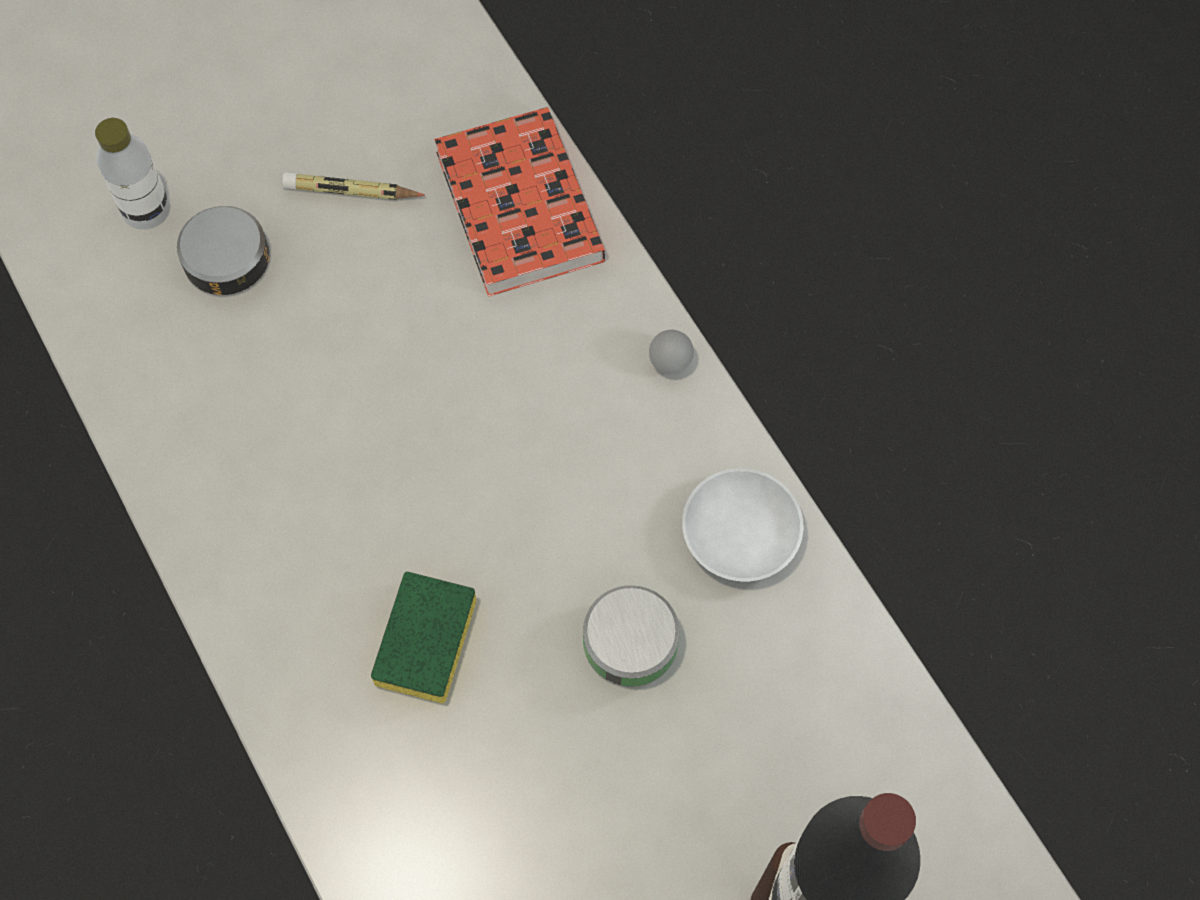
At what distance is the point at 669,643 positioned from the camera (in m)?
1.495

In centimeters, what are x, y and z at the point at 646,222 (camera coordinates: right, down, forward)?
(6.7, -32.8, 246.7)

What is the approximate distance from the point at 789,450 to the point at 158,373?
971mm

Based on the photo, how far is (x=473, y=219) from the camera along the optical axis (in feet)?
5.501

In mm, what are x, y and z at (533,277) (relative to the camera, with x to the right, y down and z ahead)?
(-65, -168, 1670)

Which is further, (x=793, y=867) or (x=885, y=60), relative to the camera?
(x=885, y=60)

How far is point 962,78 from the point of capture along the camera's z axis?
101.18 inches

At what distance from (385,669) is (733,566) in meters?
0.326

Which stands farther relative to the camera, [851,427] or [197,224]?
[851,427]

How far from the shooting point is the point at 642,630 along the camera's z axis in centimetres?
149.9

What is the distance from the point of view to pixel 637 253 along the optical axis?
169.1cm

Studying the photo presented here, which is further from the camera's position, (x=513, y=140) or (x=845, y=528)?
(x=845, y=528)

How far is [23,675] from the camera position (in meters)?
2.192

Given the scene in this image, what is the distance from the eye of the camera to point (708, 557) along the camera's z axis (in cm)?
155.3

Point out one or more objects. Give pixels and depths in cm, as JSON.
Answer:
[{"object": "can", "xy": [631, 635], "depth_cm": 149.7}, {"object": "bottle", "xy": [854, 852], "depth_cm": 102.5}]

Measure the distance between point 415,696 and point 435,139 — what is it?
0.566m

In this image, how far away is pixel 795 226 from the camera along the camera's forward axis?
246.5 cm

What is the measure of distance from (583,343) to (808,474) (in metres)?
0.737
